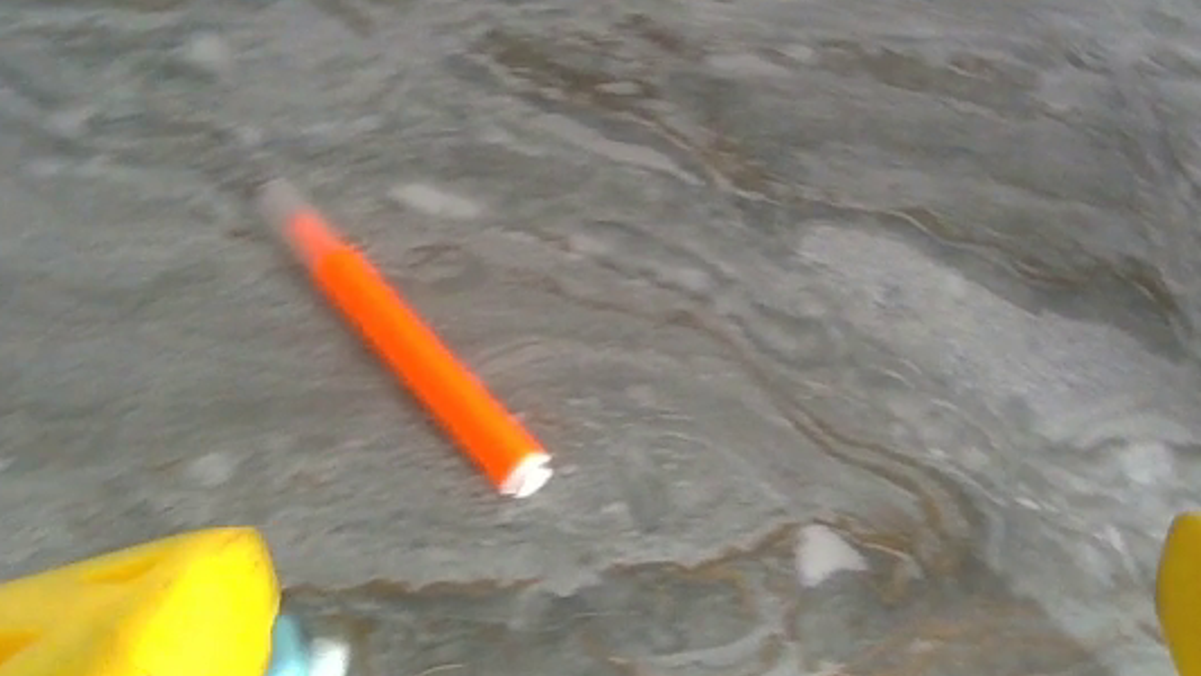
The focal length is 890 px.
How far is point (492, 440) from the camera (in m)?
0.255
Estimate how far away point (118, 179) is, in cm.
29.4
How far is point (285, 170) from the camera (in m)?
0.312
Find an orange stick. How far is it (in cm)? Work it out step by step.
Location: (406, 350)
Endpoints: (379, 358), (422, 318)
Size in pixels = sqrt((422 - 379)^2 + (358 - 318)^2) = 59 px
True size ≈ 1.8 cm
Depth = focal length * true size / size in pixels = 890 * 1.8 / 59 = 27.2 cm
